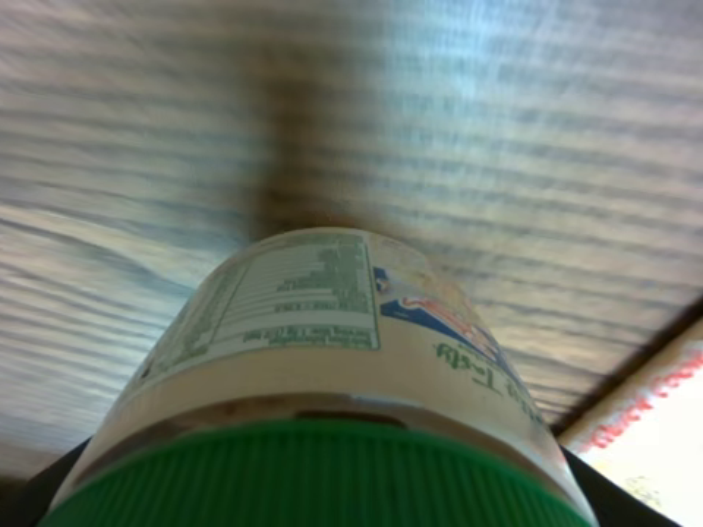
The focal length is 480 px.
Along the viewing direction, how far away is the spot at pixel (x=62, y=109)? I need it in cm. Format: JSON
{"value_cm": 11.7}
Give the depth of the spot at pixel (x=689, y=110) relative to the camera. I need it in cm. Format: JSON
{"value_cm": 12.3}
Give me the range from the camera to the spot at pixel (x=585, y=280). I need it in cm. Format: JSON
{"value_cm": 13.8}
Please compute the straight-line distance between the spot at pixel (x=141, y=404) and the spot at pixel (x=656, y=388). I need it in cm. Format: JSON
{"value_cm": 13.6}
